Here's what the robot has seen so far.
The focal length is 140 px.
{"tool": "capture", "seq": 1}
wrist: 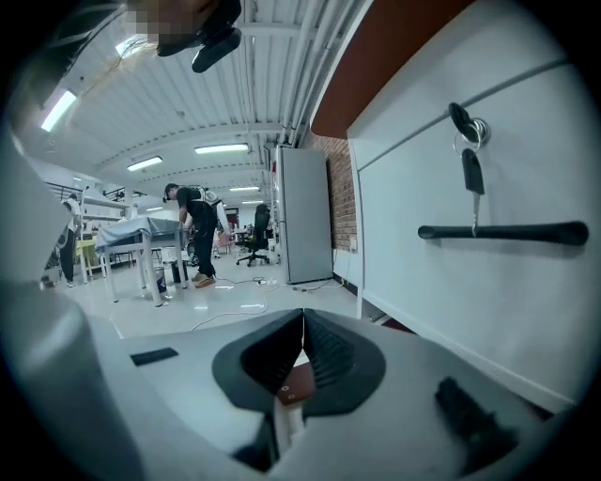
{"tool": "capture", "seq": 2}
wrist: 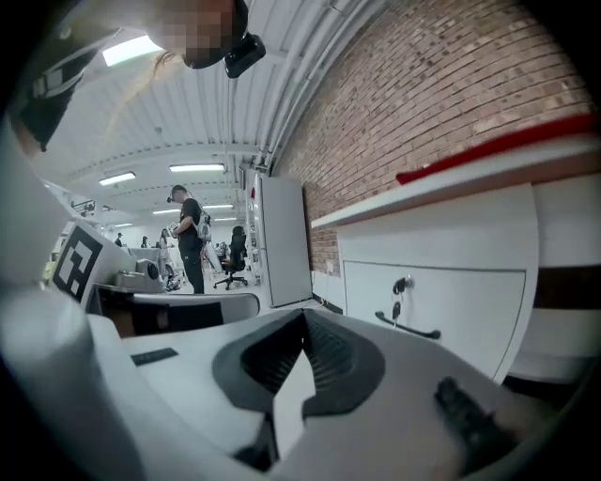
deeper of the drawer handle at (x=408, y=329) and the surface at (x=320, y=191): The surface at (x=320, y=191)
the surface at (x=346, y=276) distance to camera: 0.31 metres
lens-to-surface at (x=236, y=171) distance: 3.48 metres
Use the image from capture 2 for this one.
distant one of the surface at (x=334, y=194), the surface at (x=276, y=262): The surface at (x=276, y=262)
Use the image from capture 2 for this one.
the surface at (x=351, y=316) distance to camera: 0.30 metres
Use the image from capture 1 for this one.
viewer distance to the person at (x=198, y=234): 1.43 metres
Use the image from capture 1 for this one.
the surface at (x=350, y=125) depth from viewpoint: 0.18 metres
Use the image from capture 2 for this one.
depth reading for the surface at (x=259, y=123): 2.09 metres
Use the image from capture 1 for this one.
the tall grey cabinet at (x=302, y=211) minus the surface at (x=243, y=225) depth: -2.71 metres
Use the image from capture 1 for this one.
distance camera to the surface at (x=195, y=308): 0.96 metres
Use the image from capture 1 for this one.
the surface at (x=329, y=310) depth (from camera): 0.95 metres
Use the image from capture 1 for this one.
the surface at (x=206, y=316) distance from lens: 0.88 metres
